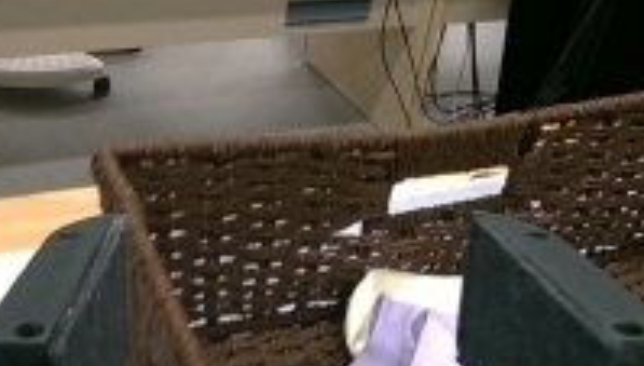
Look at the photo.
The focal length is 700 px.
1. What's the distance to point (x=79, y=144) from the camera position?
5.6 feet
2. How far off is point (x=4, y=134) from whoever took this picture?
5.6 feet
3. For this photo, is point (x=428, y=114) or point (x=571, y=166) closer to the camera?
point (x=571, y=166)
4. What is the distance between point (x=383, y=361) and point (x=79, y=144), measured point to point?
5.0 feet
